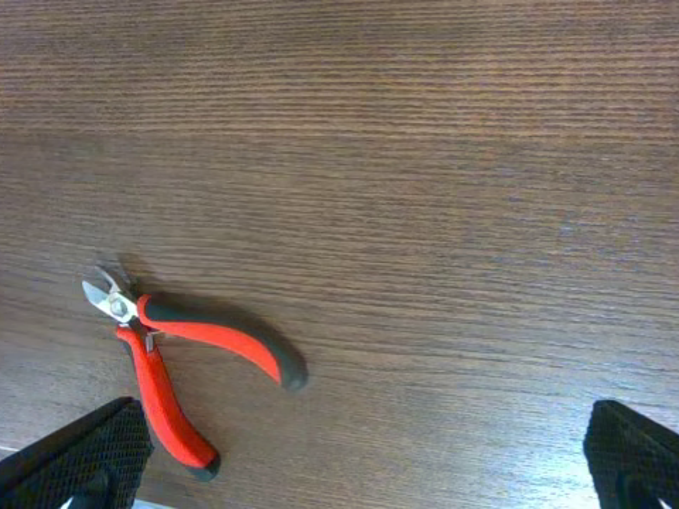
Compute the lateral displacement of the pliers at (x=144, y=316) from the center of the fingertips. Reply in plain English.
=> Measured sideways from the fingers, the position of the pliers at (x=144, y=316) is 97 mm left.
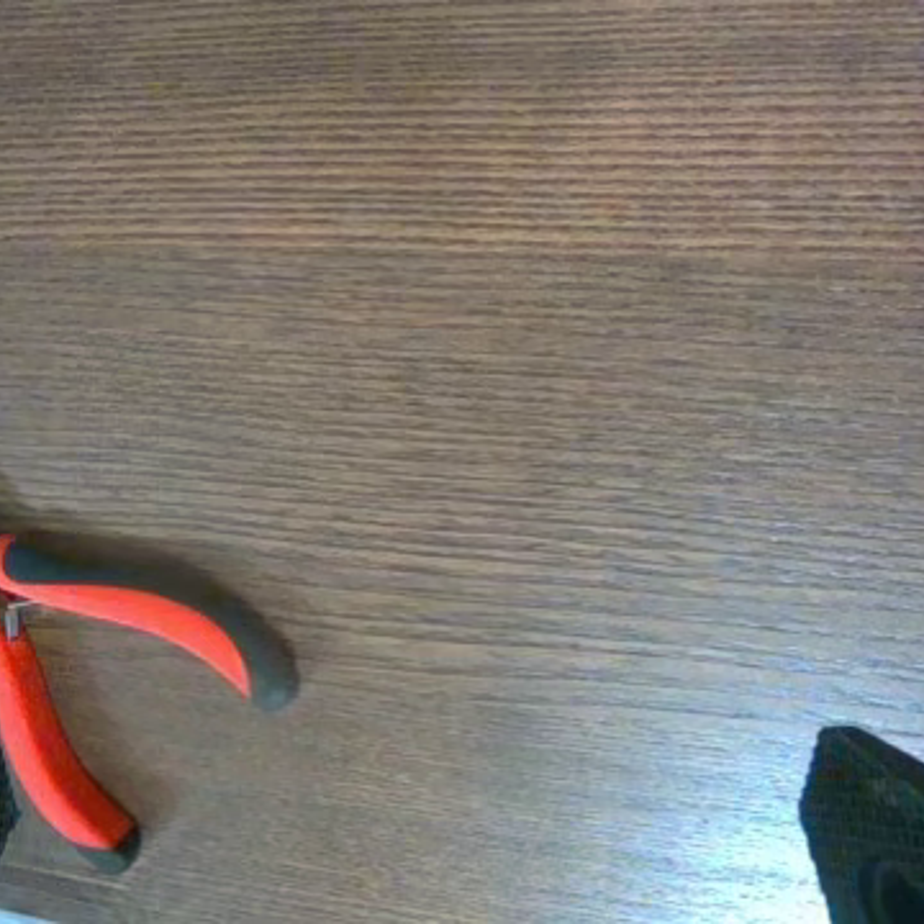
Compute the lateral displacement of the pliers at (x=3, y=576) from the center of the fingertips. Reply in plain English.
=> Measured sideways from the fingers, the position of the pliers at (x=3, y=576) is 97 mm left.
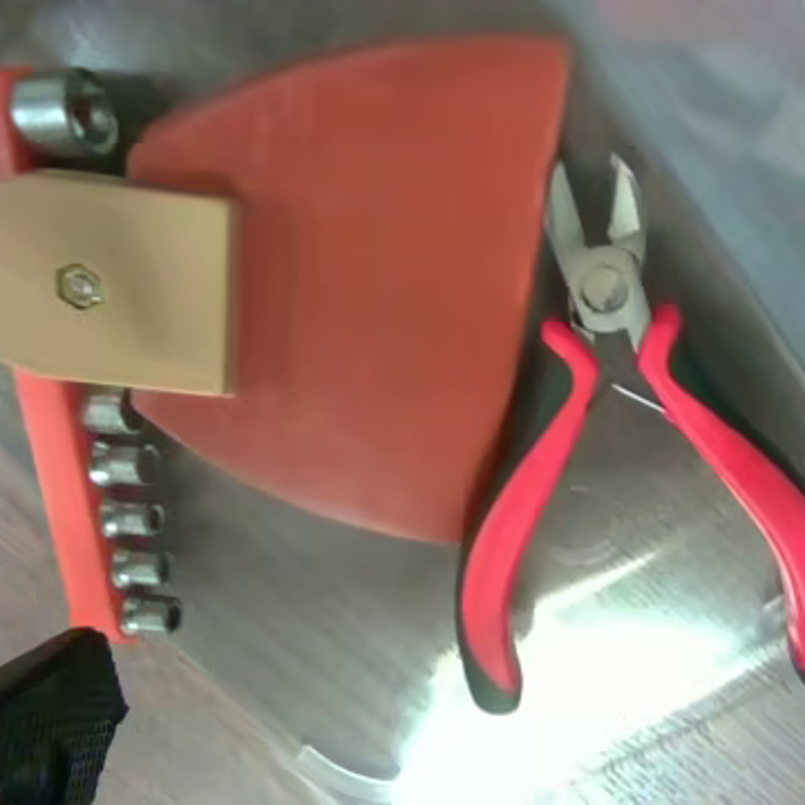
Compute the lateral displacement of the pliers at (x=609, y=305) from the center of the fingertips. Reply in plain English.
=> Measured sideways from the fingers, the position of the pliers at (x=609, y=305) is 27 mm right.
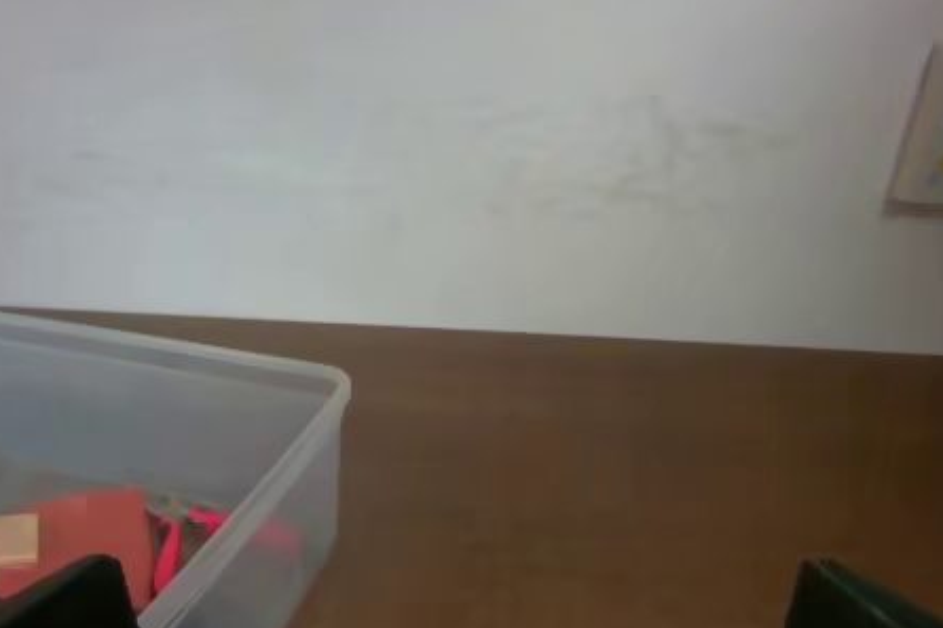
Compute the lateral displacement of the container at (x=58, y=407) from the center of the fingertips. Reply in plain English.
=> Measured sideways from the fingers, the position of the container at (x=58, y=407) is 232 mm left.
